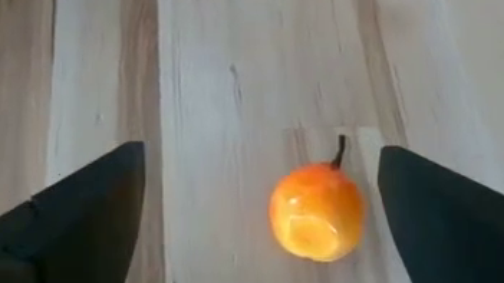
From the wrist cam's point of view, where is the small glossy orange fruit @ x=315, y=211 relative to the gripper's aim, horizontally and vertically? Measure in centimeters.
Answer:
Right: 1.9 centimetres; down: 3.1 centimetres.
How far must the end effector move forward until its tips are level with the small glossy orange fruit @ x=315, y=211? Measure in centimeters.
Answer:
3.0 centimetres.
